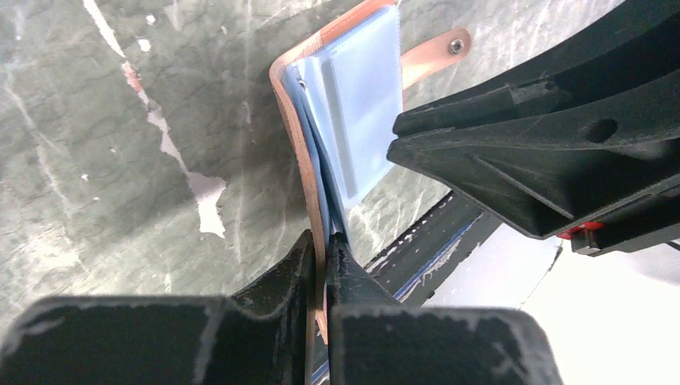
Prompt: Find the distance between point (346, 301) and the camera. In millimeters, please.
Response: Roughly 76 millimeters

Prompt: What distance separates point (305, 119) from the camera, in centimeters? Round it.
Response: Roughly 16 centimeters

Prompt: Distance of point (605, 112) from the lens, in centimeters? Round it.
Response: Roughly 11 centimeters

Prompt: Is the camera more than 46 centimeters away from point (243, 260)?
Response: Nope

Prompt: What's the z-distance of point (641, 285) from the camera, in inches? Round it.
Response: Roughly 33 inches

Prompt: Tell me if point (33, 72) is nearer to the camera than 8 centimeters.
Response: Nope

